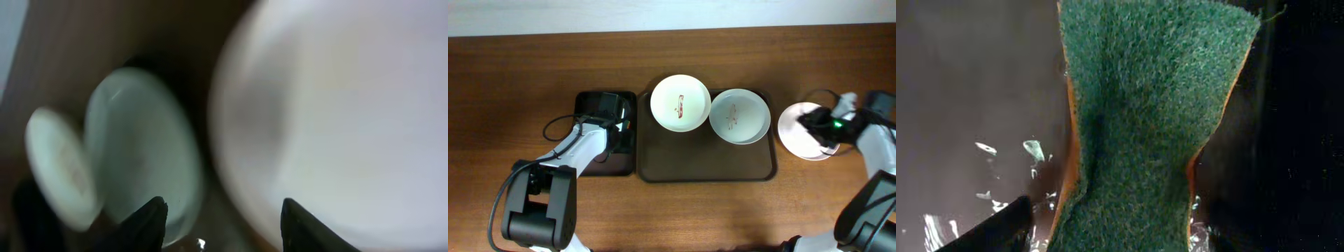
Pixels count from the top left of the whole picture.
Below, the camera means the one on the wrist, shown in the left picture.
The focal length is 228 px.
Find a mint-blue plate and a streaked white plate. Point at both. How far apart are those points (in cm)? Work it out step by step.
Mint-blue plate: at (140, 146), depth ≈ 26.6 cm
Streaked white plate: at (60, 168), depth ≈ 38.3 cm
Offset across the image ≈ 18.5 cm
Depth offset = 38.3 - 26.6 = 11.7 cm
Distance = sqrt(offset across the image^2 + depth offset^2) = sqrt(18.5^2 + 11.7^2) = 21.9 cm
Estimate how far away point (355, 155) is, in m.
0.14
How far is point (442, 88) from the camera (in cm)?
11.3
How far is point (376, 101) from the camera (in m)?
0.13
